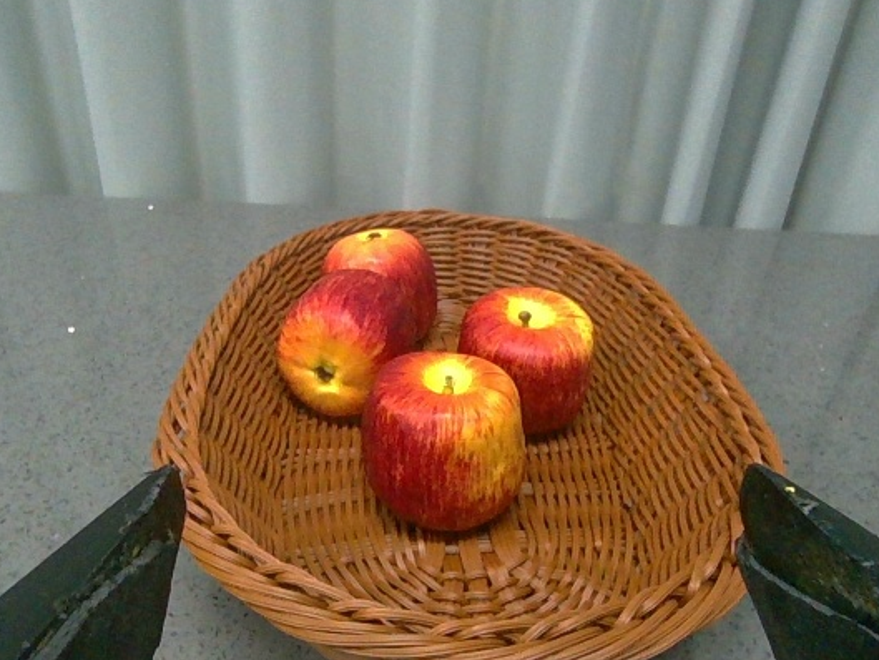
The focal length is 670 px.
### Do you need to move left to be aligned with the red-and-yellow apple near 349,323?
Yes.

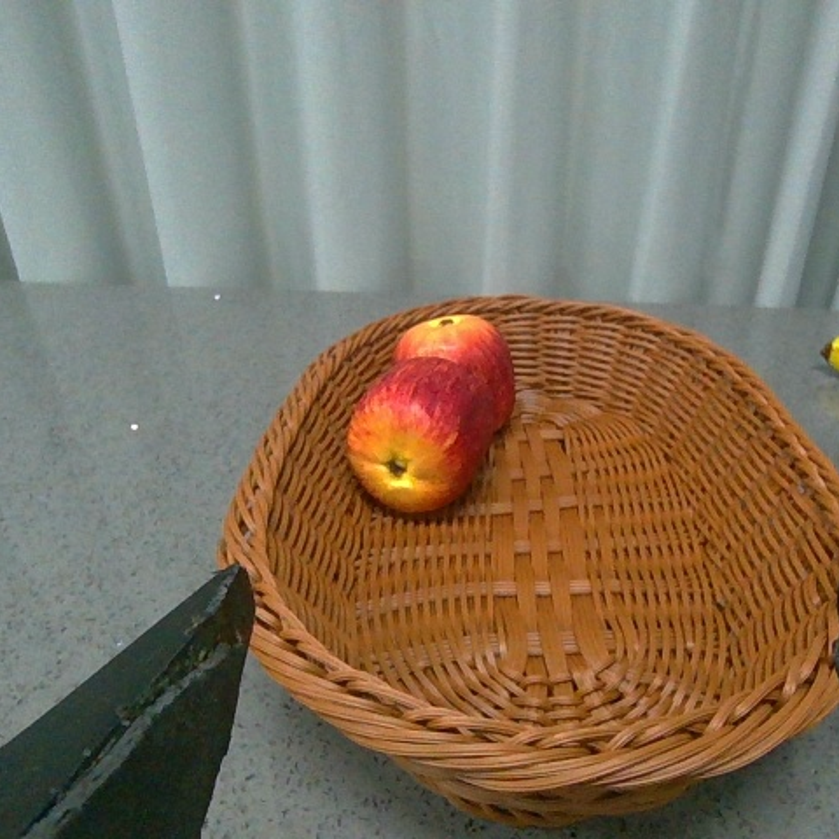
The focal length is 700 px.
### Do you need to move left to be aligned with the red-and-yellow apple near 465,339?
Yes.

